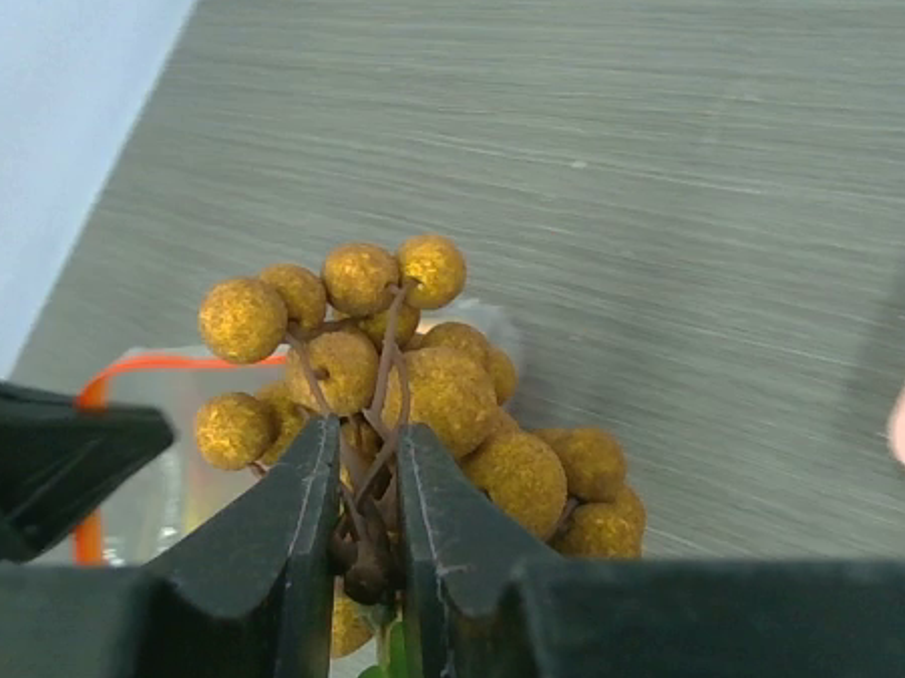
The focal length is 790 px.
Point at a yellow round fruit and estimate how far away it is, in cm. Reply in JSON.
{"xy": [244, 312], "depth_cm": 19.8}
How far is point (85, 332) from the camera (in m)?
0.720
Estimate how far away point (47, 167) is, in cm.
78.2
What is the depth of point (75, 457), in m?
0.327
